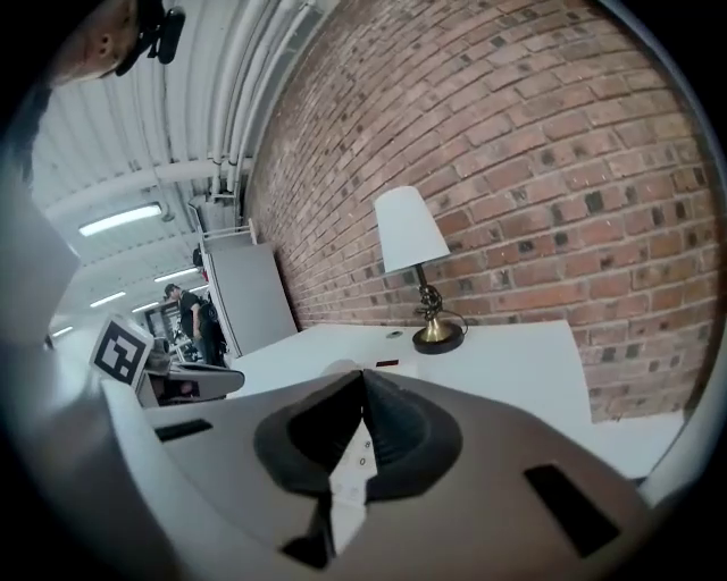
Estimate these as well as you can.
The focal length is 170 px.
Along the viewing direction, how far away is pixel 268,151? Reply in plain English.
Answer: Pixel 268,151 appears at a camera distance of 110.5 centimeters.
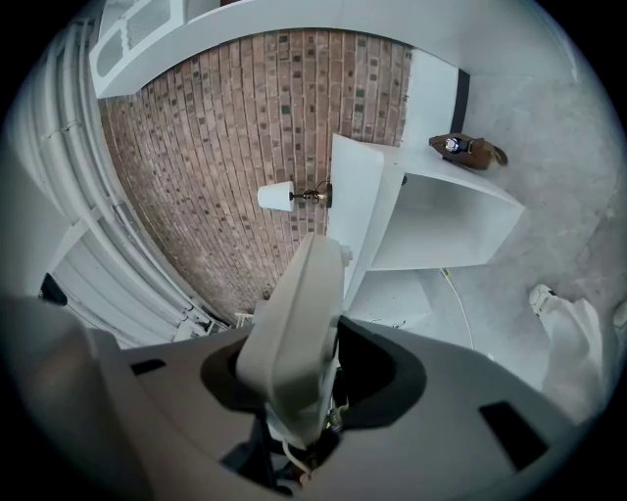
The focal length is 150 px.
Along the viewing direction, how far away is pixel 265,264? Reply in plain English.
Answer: Pixel 265,264 appears at a camera distance of 129.0 centimeters.
